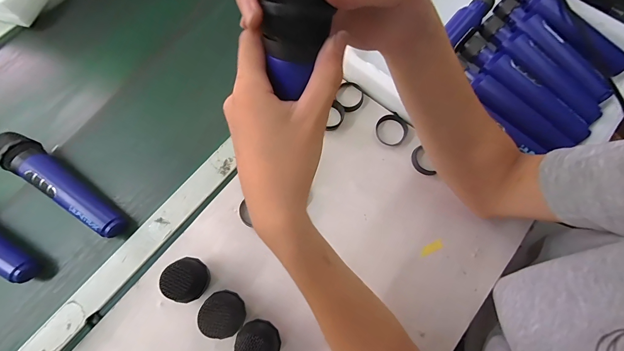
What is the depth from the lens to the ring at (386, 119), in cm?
42.8
